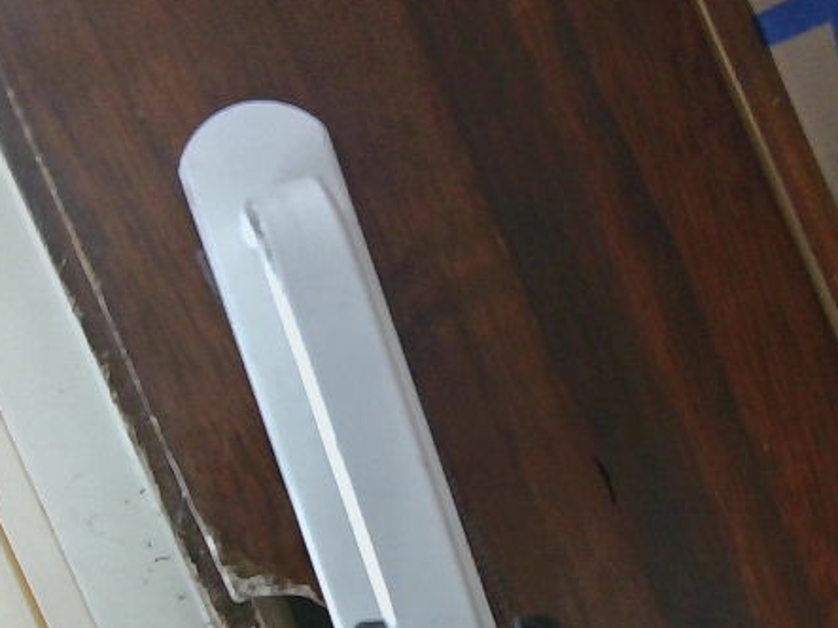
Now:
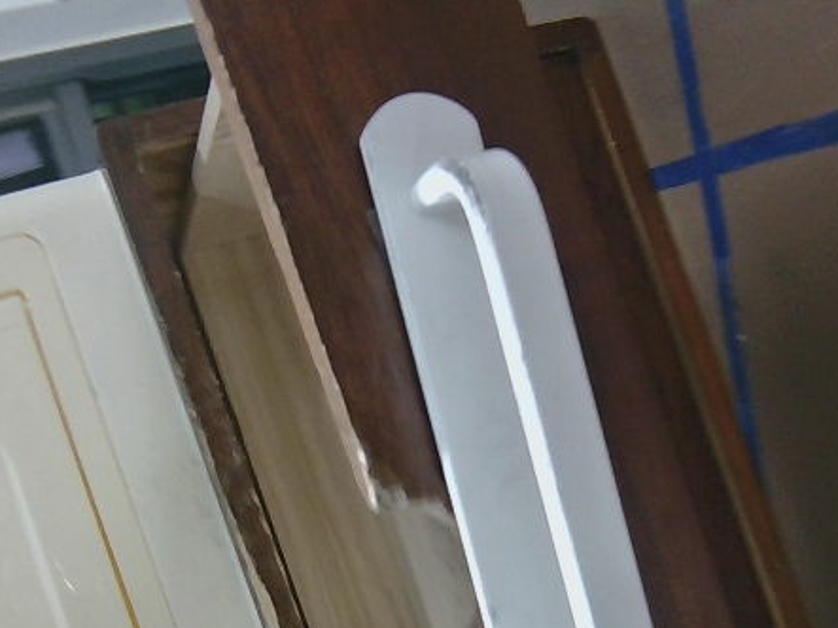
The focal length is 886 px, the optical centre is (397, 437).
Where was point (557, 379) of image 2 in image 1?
moved
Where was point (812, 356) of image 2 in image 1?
out of view
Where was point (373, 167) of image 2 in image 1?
moved
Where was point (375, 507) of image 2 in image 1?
moved
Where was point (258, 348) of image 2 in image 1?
hidden
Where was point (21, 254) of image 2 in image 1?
out of view
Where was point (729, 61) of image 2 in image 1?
out of view
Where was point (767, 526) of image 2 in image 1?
out of view
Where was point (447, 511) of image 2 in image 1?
moved
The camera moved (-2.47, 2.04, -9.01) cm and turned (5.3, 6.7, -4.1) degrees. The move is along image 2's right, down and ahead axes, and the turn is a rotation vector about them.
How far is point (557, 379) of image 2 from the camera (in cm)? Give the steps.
Match in image 1: it moved, so can't triangulate
Estimated depth ≈ 14.2 cm
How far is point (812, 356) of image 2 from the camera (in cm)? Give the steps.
Match in image 1: out of view, so can't triangulate
Estimated depth ≈ 31.8 cm
